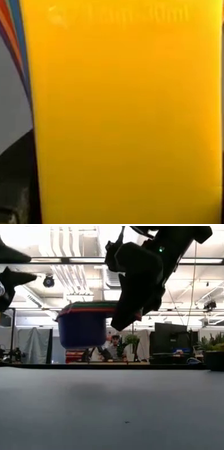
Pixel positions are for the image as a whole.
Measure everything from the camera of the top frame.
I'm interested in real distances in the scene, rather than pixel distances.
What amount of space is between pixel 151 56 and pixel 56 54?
18 mm

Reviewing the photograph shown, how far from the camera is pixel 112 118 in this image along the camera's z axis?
0.070 metres

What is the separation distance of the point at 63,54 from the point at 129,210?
1.27 inches

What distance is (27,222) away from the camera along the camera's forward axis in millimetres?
70

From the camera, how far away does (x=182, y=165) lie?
7.2 centimetres

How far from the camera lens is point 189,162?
72 millimetres

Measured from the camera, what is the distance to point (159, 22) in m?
0.069

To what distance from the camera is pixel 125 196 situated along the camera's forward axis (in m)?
0.072

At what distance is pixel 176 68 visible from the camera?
2.75 inches

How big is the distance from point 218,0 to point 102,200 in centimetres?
4.4

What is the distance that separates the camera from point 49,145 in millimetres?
71

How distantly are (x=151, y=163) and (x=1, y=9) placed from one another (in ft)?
0.151

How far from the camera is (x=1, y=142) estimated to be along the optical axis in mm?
190

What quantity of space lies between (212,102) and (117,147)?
0.020 metres

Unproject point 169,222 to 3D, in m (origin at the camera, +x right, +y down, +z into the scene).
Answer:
(0.011, 0.021, 0.073)

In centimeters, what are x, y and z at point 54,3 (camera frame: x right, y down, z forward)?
(-1.1, -2.1, 6.8)

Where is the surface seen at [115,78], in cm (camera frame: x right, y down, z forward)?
(0.0, -0.6, 6.9)
